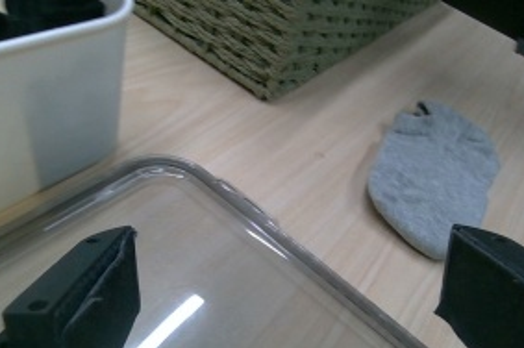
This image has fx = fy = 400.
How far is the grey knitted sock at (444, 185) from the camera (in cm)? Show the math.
Real span ≈ 7.6 cm
Endpoints: (383, 145), (484, 212)
Span in the image = √((484 − 383)² + (212 − 145)²) = 121 px
Distance = focal length × real span ÷ span in the image = 400 × 7.6 ÷ 121 = 25.1 cm
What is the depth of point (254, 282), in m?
0.18
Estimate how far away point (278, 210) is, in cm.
21.5
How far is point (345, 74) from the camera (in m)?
0.32
